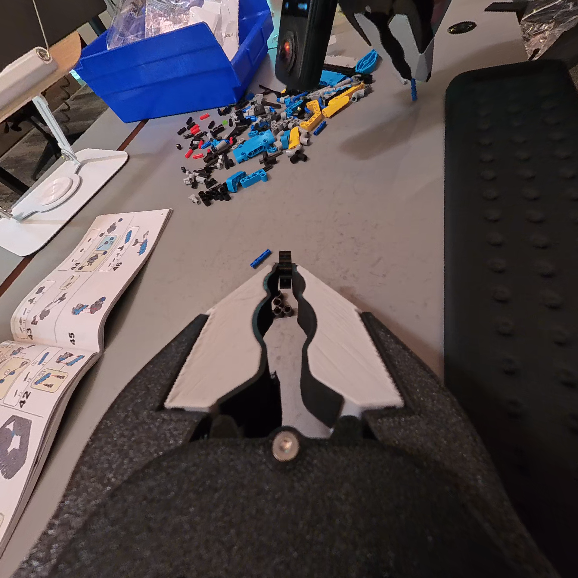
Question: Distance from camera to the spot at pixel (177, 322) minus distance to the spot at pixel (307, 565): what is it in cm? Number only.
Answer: 18.8

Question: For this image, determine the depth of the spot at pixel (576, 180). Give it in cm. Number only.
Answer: 17.2

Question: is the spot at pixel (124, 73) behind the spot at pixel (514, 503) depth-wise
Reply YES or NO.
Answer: YES

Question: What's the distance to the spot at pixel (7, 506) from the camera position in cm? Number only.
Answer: 17.7

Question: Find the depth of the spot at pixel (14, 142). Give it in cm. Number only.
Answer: 262.4

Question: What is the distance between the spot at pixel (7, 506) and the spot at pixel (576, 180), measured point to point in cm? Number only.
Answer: 47.3

